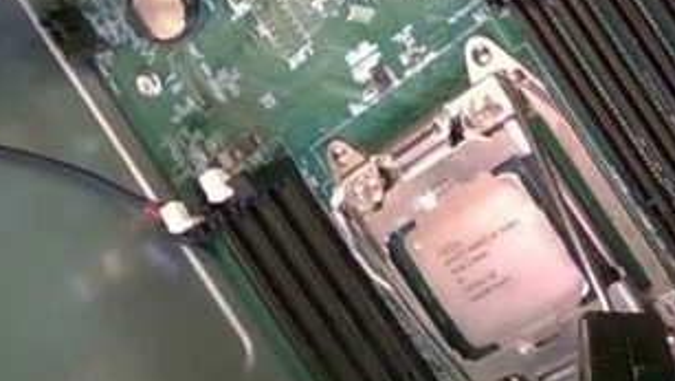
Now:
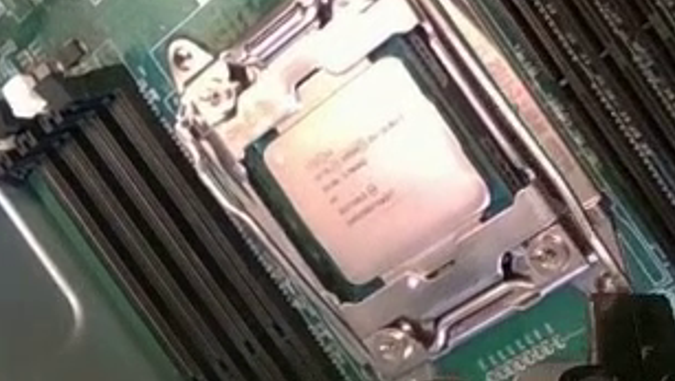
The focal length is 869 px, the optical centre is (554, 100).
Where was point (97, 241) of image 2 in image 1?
[265, 294]
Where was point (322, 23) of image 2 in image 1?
[453, 142]
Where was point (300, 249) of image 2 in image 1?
[430, 314]
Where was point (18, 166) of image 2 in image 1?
[207, 234]
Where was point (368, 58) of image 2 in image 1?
[491, 172]
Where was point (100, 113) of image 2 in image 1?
[272, 196]
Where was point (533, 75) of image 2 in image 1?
[625, 192]
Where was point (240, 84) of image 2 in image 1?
[386, 183]
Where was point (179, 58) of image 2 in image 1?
[335, 155]
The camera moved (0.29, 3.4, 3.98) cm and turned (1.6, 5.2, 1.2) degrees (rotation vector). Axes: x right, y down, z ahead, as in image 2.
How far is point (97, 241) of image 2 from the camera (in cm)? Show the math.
Match in image 1: (265, 294)
Lens distortion: small
Without the rotation = (265, 294) rotated by (-1.6, -5.2, -1.2) degrees = (177, 334)
Disparity in y = 334 - 241 = 93 px
Pixels from centre = 334 - 100 = 234 px
Depth = (focal length × move down - pixels from centre × move ahead) / disparity = (869 × 3.4 - 234 × 3.98) / 93 = (2954.6 - 931.32) / 93 = 2023.28 / 93 = 21.8 cm
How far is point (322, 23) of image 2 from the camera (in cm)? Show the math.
Match in image 1: (453, 142)
Lens distortion: small
Without the rotation = (453, 142) rotated by (-1.6, -5.2, -1.2) degrees = (373, 170)
Disparity in y = 170 - 23 = 147 px
Pixels from centre = 170 - 100 = 70 px
Depth = (focal length × move down - pixels from centre × move ahead) / disparity = (869 × 3.4 - 70 × 3.98) / 147 = (2954.6 - 278.6) / 147 = 2676 / 147 = 18.2 cm
